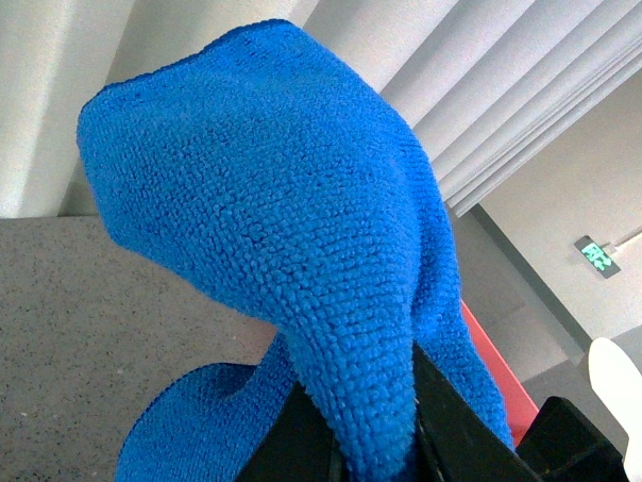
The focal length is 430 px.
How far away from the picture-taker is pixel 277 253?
0.075m

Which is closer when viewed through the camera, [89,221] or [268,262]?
[268,262]

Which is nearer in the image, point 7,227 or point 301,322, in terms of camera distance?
point 301,322

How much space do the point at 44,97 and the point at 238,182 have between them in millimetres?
306

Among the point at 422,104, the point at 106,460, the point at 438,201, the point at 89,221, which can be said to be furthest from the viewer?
the point at 422,104

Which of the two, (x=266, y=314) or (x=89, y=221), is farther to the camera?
(x=89, y=221)

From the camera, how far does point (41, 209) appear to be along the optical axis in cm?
41.9

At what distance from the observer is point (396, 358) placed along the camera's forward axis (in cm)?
6.9

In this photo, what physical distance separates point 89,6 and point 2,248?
242 millimetres

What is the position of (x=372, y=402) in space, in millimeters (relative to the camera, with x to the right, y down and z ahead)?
(8, 25, 65)

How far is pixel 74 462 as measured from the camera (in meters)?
0.306

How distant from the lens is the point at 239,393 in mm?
110

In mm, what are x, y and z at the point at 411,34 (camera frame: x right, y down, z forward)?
(99, -224, 460)

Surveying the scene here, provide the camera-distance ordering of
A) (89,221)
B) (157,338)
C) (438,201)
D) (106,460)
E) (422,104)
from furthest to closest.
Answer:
(422,104) > (89,221) > (157,338) > (106,460) > (438,201)

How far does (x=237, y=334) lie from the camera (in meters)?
0.473

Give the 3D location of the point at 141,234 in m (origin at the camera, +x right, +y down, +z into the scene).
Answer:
(-0.039, -0.001, 0.091)

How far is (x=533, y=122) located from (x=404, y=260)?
0.878 m

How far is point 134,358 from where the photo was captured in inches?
15.16

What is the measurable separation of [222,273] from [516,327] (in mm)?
1035

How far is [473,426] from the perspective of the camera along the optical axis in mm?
66

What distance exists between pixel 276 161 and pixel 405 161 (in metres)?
0.044

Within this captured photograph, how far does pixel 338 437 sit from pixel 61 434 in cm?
33.8

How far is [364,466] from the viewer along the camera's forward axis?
0.206ft
